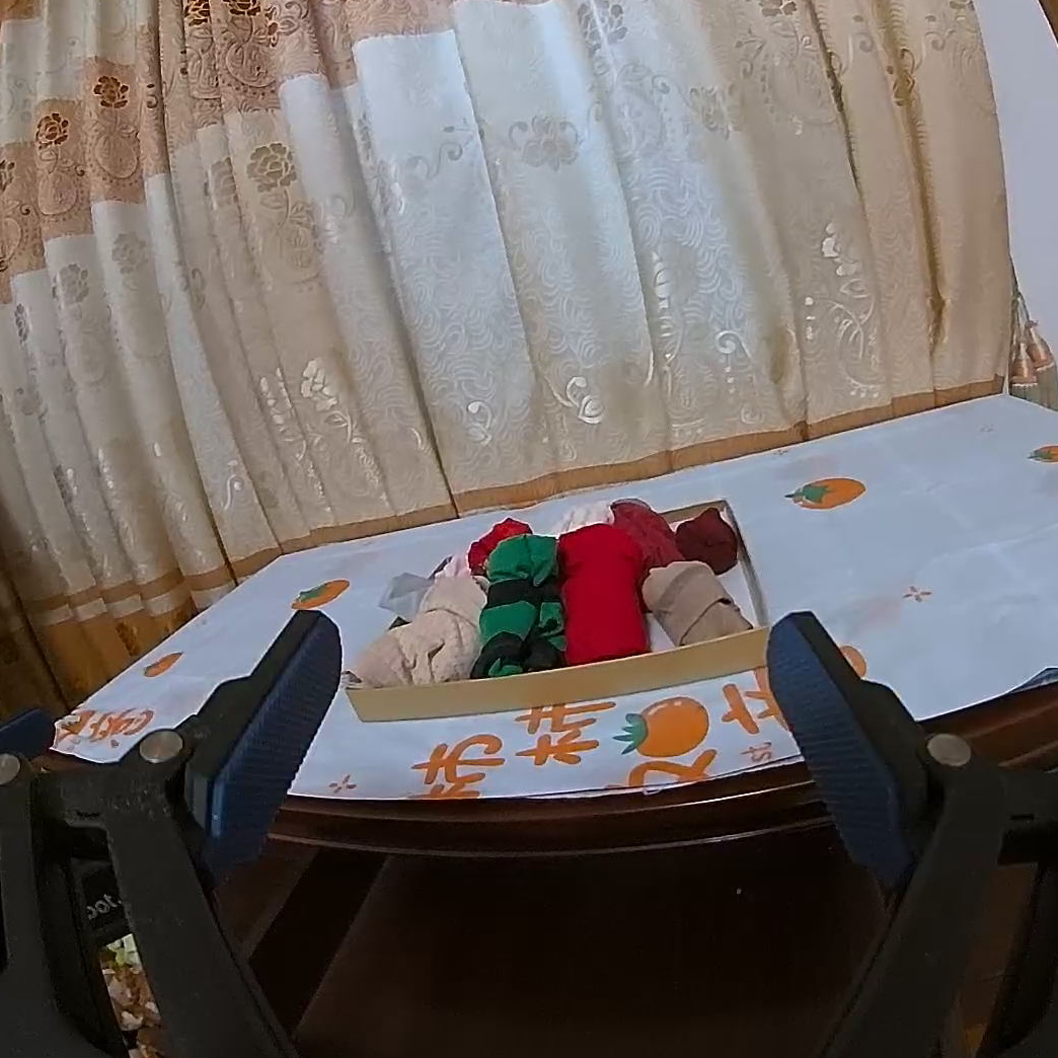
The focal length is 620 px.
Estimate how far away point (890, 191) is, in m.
0.663
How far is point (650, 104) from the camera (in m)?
0.695
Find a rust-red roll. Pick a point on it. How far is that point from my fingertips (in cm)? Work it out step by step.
Where the fingertips would meet: at (556, 619), depth: about 12.9 cm
Rust-red roll: at (603, 562), depth: about 47.2 cm
Forward = object depth - fingertip depth = 47.2 - 12.9 = 34.3 cm
Right of the fingertips: about 3.9 cm
Down from the fingertips: about 5.1 cm
Total distance = sqrt(forward^2 + right^2 + down^2) = sqrt(34.3^2 + 3.9^2 + 5.1^2) = 34.9 cm
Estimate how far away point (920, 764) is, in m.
0.064
